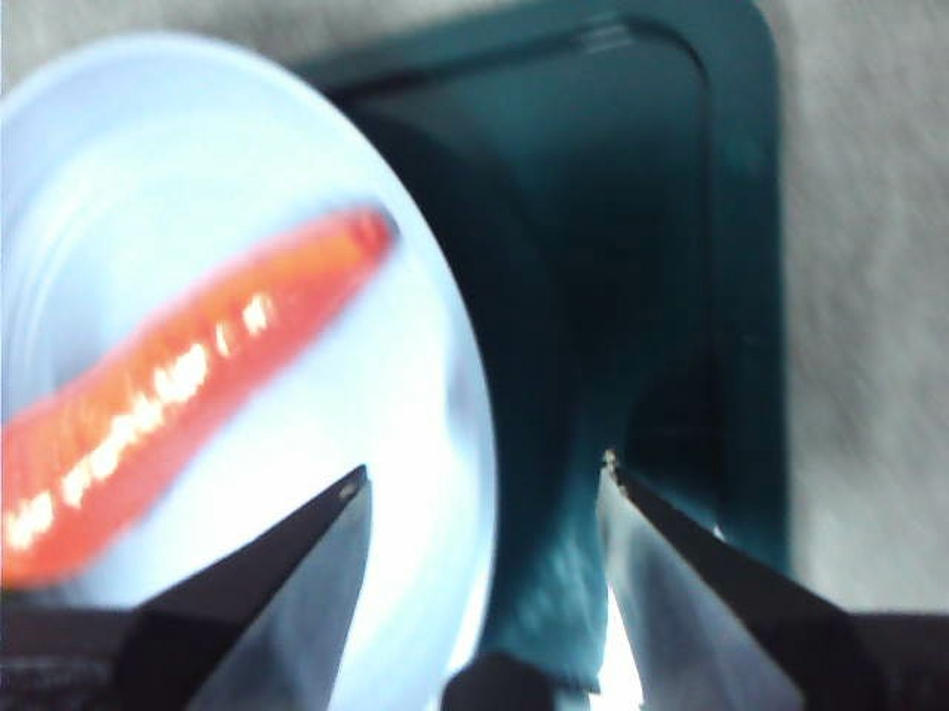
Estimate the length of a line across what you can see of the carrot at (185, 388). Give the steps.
Actual size: about 3.1 cm
Endpoints: (136, 330), (218, 427)
Size in the image = sqrt((218 - 136)^2 + (427 - 330)^2) = 127 px
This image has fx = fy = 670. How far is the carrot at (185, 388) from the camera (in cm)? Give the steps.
Depth = focal length * actual size / size in the image = 670 * 3.1 / 127 = 16.4 cm
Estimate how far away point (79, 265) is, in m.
0.20
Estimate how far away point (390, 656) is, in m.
0.16
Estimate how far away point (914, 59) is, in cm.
12.1
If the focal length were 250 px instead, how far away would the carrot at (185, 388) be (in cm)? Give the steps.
Depth = focal length * actual size / size in the image = 250 * 3.1 / 127 = 6.1 cm
